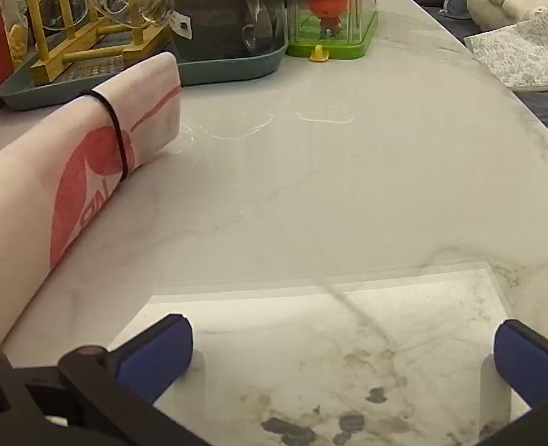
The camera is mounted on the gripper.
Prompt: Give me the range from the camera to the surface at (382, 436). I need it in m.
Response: 0.131 meters.

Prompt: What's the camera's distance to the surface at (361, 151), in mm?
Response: 255 millimeters.

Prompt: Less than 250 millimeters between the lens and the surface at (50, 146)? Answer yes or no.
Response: Yes.

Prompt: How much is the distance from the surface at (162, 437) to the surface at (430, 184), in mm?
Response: 195 millimeters.

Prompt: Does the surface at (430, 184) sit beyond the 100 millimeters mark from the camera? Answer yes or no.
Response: Yes.

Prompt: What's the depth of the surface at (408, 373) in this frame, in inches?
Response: 5.8 inches.

